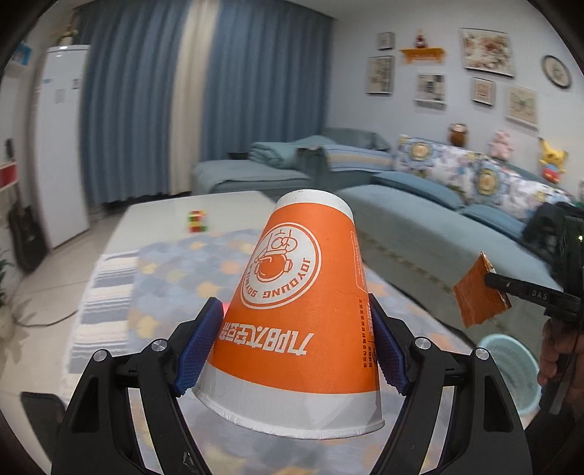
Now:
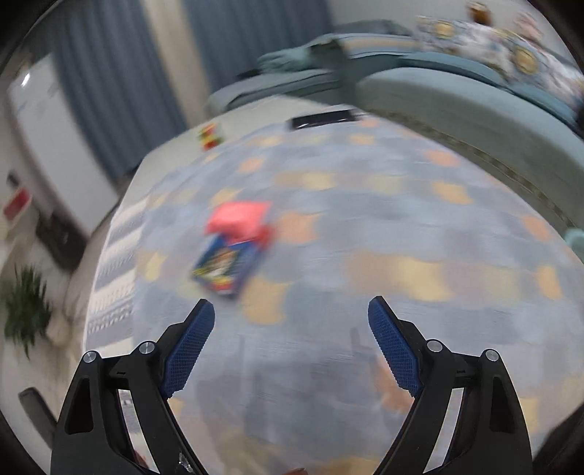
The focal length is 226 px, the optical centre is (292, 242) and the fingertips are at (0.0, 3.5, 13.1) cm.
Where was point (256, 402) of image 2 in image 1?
[233, 430]
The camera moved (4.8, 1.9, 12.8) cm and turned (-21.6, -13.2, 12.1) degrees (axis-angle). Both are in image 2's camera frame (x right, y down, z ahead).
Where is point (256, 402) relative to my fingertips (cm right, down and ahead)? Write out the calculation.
Match in image 1: (233, 430)
Lens distortion: too large to triangulate
Estimated depth ≈ 14.1 cm
Right of the camera ≈ -2.8 cm
Down from the camera ≈ 12.4 cm
Offset = (right, down, depth) - fingertips = (-2.8, 12.4, 14.1) - (0.0, 3.5, 13.1) = (-2.8, 8.9, 1.0) cm
Between the fingers? no
